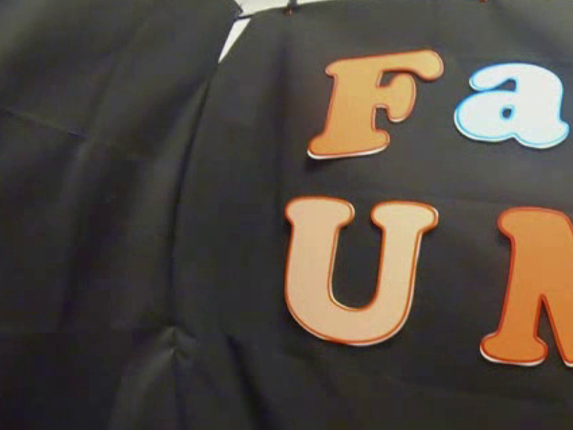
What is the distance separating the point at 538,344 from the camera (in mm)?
605

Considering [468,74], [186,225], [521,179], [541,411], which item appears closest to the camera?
[541,411]

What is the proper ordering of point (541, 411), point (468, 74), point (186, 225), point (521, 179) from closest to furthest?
1. point (541, 411)
2. point (521, 179)
3. point (468, 74)
4. point (186, 225)

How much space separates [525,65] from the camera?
31.32 inches

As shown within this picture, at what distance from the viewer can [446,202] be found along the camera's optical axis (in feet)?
2.478

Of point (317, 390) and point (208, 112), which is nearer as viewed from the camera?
point (317, 390)

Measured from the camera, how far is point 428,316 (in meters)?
0.716

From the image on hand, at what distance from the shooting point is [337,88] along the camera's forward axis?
969 mm

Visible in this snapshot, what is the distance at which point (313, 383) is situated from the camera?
2.636 ft

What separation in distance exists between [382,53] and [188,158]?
514 mm

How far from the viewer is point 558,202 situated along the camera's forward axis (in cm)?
65.7

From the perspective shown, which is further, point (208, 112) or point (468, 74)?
point (208, 112)

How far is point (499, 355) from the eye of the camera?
0.633 m

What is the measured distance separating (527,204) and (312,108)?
529 mm

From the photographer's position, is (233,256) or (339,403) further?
(233,256)

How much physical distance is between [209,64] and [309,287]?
0.719m

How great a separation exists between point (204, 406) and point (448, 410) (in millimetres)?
535

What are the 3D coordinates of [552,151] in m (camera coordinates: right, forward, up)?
(0.466, 0.694, 0.148)

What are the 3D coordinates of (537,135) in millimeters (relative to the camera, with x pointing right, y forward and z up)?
(449, 720, 185)

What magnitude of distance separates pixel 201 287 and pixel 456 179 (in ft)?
1.915

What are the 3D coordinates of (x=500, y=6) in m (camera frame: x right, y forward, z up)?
(0.439, 0.880, 0.606)

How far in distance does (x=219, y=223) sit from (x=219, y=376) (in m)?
0.368

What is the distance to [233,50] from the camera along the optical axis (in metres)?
1.127
